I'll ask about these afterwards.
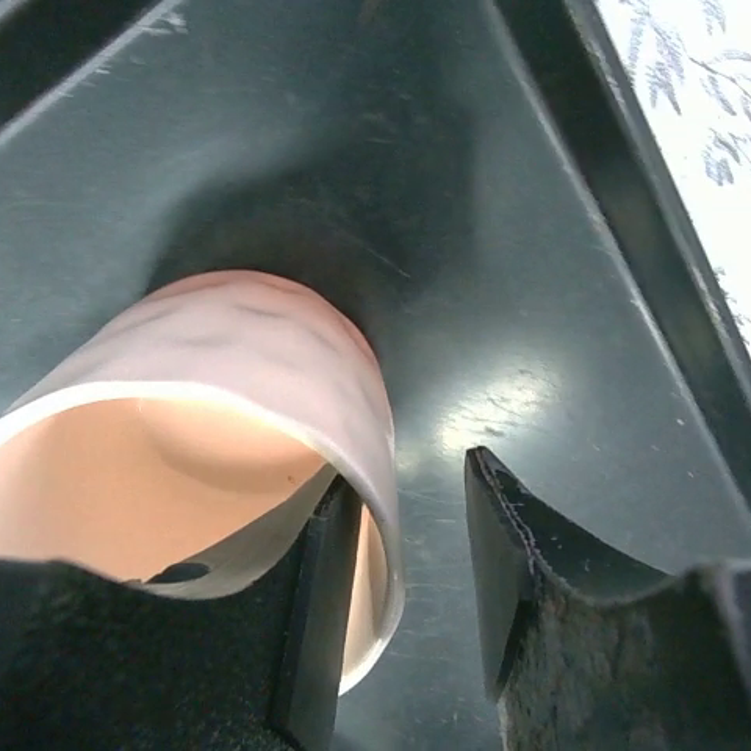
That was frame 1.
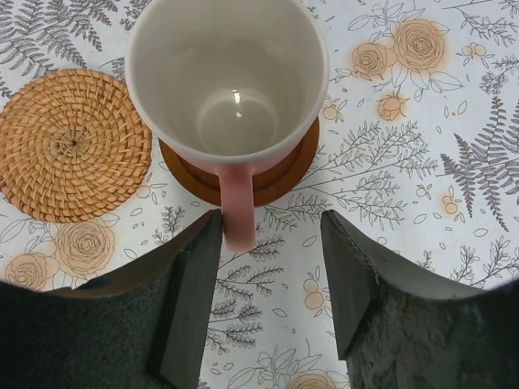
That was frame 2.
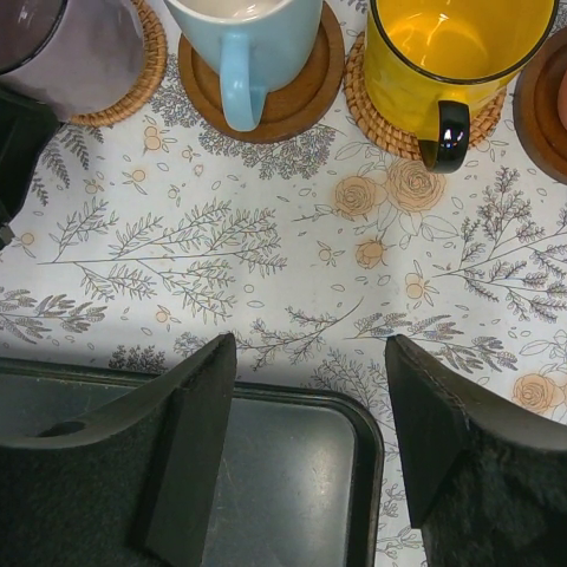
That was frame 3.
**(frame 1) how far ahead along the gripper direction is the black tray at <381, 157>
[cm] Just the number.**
7.6

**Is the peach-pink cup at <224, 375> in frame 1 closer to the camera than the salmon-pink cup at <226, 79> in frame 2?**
Yes.

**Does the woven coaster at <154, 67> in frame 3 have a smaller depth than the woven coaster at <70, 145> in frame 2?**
No.

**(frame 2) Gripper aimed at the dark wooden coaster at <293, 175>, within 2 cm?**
No.

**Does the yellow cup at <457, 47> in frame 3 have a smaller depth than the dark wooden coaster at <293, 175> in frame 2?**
No.

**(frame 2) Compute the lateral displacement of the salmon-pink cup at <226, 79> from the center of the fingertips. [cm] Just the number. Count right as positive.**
-2.7

